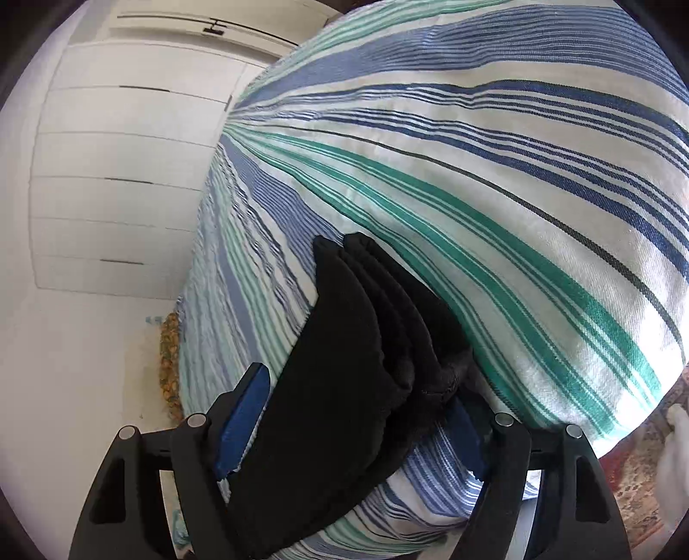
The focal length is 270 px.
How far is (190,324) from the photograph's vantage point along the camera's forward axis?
1.241 m

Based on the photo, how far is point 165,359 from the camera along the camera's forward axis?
4.465 feet

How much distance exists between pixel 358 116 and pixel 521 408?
0.779 feet

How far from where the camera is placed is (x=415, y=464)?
0.109m

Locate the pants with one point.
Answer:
(366,343)

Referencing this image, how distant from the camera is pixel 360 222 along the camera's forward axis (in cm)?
18.1

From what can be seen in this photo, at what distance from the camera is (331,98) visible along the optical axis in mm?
242

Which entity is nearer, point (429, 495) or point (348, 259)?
point (429, 495)

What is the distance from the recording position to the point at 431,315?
0.369ft

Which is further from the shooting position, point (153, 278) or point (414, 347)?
point (153, 278)

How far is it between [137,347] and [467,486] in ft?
7.136

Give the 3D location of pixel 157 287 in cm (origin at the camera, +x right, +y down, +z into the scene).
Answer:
(-192.5, -7.9, 219.0)

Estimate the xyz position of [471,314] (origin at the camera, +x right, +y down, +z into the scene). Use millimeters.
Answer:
(52, 8, 103)

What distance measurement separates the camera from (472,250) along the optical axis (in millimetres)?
104

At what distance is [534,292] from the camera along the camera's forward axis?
0.077m

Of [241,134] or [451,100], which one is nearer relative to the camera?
[451,100]

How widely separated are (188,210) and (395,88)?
239.1 cm

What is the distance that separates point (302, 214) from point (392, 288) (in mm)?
183
